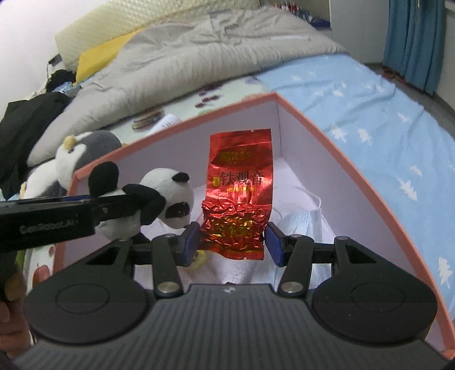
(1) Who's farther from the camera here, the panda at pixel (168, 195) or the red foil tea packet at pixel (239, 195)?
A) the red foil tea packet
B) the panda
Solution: B) the panda
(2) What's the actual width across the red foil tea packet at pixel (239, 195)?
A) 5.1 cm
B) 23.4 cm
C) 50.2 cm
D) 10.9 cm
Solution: A) 5.1 cm
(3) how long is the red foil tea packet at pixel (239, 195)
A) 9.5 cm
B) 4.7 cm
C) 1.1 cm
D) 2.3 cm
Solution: A) 9.5 cm
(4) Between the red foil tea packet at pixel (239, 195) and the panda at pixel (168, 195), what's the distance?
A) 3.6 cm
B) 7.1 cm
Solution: B) 7.1 cm
